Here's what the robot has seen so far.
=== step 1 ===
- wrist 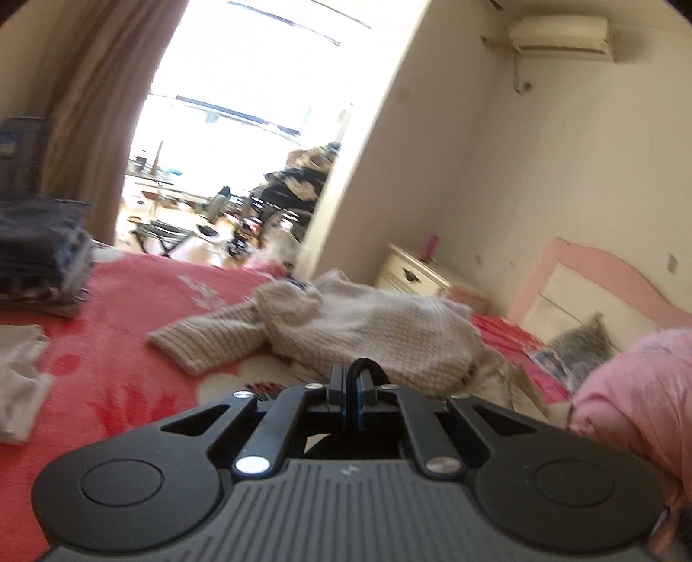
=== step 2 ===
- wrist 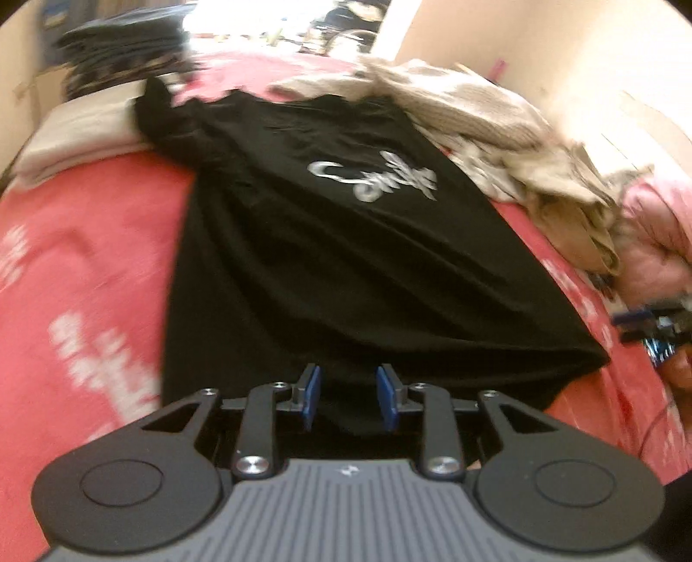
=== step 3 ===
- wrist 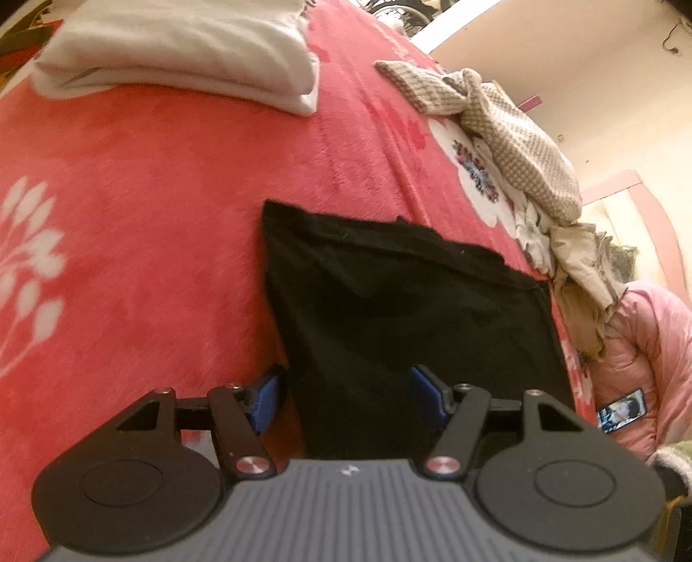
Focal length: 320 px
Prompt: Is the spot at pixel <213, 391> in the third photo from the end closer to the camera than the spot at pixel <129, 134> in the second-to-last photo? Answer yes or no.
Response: no

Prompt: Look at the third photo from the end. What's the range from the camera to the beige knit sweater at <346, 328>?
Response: 1.9 feet

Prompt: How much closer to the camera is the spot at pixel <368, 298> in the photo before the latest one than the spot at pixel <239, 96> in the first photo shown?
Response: 7.2 feet

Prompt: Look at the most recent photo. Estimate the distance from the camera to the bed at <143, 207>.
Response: 0.4 feet

